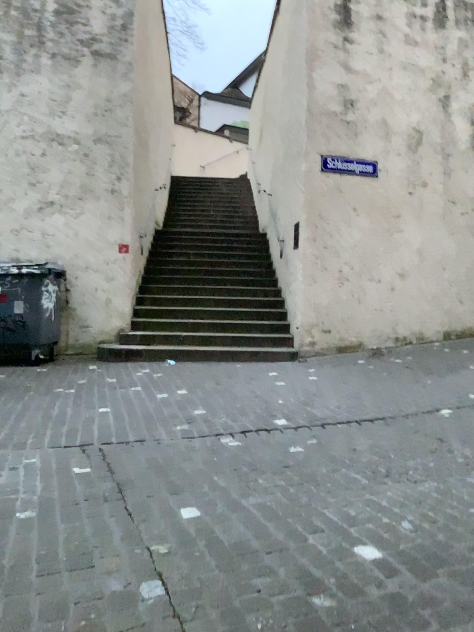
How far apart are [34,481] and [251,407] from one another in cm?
240

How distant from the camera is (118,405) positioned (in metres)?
4.90

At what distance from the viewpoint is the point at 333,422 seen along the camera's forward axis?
449 cm

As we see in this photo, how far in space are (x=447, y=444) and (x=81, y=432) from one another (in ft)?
8.82

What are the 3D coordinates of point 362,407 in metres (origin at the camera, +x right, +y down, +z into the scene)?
(1.20, 0.93, 4.96)

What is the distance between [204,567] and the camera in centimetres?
198

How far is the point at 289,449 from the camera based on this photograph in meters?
3.69

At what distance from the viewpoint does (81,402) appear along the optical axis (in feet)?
16.2

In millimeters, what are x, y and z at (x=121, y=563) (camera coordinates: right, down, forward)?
(-437, 964, 1998)

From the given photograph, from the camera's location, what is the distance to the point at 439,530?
7.68ft

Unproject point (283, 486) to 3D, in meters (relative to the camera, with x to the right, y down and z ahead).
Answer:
(0.27, 0.98, 2.91)

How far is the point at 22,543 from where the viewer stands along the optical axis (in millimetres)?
2152

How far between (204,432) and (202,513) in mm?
1631

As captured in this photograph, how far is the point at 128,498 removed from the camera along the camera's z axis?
8.75 ft

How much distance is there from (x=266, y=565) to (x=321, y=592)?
9.8 inches

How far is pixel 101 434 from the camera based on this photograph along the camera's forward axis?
3947 mm

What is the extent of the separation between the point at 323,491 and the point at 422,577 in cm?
91
